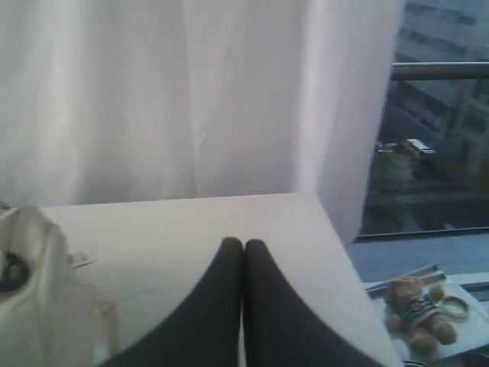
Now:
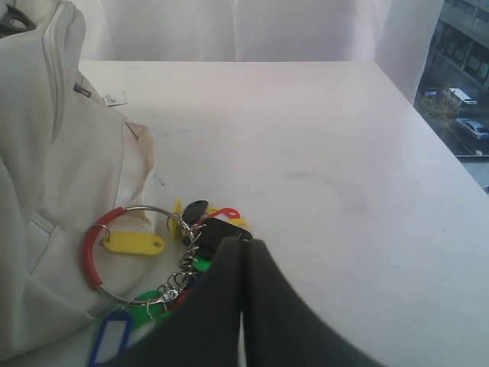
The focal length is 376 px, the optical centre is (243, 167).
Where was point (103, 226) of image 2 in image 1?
out of view
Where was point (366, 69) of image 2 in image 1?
[309, 203]
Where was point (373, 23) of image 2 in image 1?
[312, 158]
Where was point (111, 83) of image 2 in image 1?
[83, 233]
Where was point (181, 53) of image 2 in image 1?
[148, 188]
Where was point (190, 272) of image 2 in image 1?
out of view
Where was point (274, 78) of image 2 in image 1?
[230, 217]
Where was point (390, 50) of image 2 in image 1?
[329, 179]
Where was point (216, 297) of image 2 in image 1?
on the gripper
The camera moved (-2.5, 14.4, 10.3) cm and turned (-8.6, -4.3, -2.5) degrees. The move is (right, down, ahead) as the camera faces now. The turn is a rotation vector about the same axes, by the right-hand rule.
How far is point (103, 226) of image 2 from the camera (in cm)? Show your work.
In image 1: out of view, so can't triangulate
Depth ≈ 31.3 cm
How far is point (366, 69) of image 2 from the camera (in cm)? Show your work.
In image 1: (309, 203)
Lens distortion: small
Without the rotation = (309, 203) rotated by (8.6, 4.3, 2.5) degrees = (338, 150)
Disparity in y = 150 − 69 = 81 px
Pixels from centre = 150 − 167 = -17 px
Depth = (focal length × move down − pixels from centre × move ahead) / disparity = (376 × 14.4 − (-17) × 10.3) / 81 = (5414.4 − (-175.1)) / 81 = 5589.5 / 81 = 69.0 cm
